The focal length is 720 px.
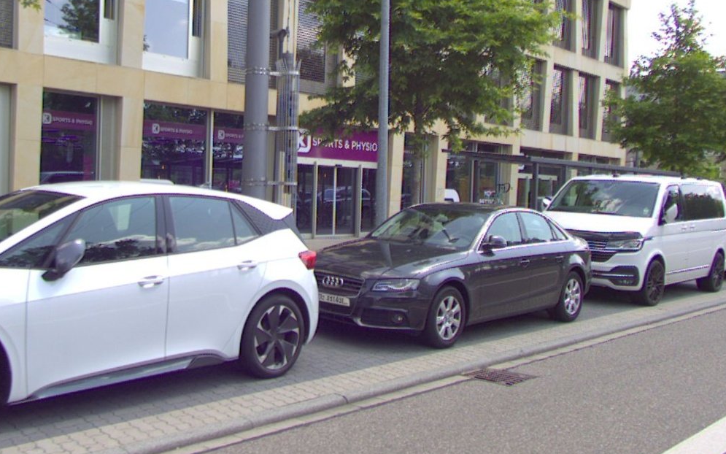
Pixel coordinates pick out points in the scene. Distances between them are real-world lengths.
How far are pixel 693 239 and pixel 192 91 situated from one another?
11455 millimetres

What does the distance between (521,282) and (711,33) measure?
69.3ft

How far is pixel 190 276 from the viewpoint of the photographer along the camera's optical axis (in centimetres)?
526

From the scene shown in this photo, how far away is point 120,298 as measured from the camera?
15.7ft

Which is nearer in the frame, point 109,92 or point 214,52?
point 109,92

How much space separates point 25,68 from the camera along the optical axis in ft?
47.8

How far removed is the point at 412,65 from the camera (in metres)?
14.2

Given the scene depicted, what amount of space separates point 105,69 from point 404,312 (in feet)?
38.1

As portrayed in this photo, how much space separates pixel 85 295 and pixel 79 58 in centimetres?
1259

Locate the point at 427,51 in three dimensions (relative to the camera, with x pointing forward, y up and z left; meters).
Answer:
(15.11, 3.43, -1.25)

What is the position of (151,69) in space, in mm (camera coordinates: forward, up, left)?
(17127, 3726, 5173)

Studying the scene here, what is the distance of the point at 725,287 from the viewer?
46.9ft

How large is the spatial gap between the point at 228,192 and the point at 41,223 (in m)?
1.71

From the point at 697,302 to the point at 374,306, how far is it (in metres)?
6.79

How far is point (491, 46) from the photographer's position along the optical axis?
545 inches

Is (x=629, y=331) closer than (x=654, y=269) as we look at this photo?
Yes

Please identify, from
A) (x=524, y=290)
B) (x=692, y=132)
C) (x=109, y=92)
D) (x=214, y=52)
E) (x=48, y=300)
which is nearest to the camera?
(x=48, y=300)

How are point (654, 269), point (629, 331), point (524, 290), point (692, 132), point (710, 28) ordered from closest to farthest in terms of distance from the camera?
point (524, 290)
point (629, 331)
point (654, 269)
point (692, 132)
point (710, 28)

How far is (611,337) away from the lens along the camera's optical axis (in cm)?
913

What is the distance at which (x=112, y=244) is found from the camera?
5.62 meters

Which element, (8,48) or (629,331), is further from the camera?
(8,48)

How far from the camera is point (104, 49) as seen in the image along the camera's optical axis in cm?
1641

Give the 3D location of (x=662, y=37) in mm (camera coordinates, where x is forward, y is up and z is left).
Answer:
(27231, 6302, -10043)
